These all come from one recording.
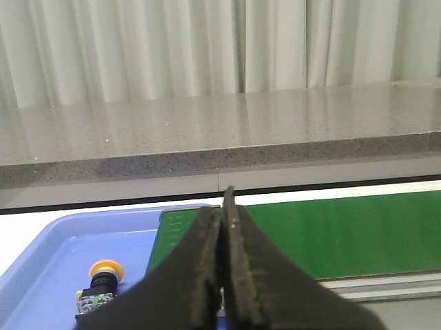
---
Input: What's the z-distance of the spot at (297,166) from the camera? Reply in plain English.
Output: It's roughly 0.614 metres from the lens.
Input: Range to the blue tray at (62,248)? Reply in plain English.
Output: Roughly 0.503 metres from the viewpoint.
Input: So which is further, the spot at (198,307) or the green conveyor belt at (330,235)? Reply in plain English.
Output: It's the green conveyor belt at (330,235).
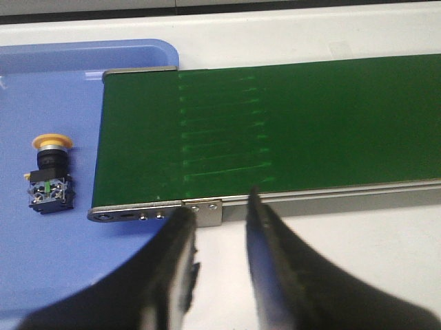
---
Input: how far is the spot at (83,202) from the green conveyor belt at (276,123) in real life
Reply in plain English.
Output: Close to 0.216 metres.
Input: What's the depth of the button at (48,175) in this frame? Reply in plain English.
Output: The camera is 0.341 metres from the button at (48,175).
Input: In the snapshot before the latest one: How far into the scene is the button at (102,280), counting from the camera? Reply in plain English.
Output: About 0.382 metres from the camera.
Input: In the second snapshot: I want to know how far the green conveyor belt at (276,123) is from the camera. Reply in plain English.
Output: That's 0.327 metres.
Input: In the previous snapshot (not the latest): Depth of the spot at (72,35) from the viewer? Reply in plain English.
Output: Approximately 1.099 metres.
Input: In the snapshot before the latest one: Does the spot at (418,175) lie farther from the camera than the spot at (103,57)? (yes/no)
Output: No.
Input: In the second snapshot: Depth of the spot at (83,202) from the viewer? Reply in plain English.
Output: About 0.359 metres.
